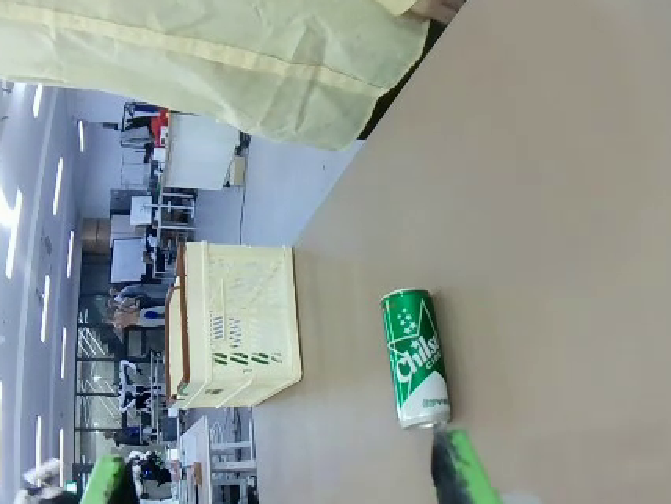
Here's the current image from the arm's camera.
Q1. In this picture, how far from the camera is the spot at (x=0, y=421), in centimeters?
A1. About 429.2 cm.

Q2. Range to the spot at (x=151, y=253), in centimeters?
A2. Estimated at 493.1 cm.

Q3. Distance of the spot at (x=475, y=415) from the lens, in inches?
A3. 19.3 in or so.

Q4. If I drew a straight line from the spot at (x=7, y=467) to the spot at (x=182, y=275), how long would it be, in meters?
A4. 4.705 m or so.

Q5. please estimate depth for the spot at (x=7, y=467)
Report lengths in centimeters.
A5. Close to 426.0 cm.

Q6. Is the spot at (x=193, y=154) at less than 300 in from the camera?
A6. Yes.

